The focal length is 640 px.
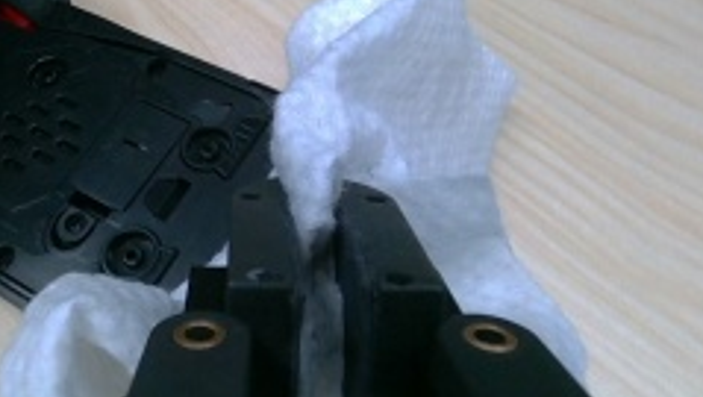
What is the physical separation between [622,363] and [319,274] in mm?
92

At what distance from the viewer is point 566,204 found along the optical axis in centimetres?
17.9

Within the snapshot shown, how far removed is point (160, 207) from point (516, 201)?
0.097 metres

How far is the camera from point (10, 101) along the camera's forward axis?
0.137 meters

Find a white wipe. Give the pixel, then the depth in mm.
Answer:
[392,83], 130 mm

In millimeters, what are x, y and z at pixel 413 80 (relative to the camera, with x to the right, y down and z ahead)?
(12, -25, 137)

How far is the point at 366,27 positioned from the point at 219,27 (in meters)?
0.091

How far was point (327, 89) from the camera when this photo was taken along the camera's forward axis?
0.359 feet

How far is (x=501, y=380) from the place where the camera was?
64mm

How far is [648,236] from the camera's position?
17.7cm

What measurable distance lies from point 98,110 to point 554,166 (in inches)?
4.79

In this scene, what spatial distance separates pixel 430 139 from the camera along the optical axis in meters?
0.148

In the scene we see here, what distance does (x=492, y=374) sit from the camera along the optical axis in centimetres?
6.5

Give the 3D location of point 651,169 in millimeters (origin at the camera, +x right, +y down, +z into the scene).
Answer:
(80, -8, 190)

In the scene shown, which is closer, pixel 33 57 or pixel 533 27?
pixel 33 57

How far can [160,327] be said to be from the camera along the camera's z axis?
68mm

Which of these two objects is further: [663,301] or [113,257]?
[663,301]

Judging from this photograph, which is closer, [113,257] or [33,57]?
[113,257]
